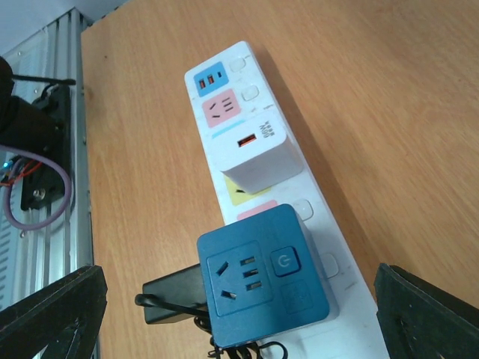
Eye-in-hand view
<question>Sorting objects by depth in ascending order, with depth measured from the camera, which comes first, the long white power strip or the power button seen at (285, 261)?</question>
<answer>The power button.</answer>
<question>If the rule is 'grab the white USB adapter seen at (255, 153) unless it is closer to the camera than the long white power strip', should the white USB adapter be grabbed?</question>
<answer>No.</answer>
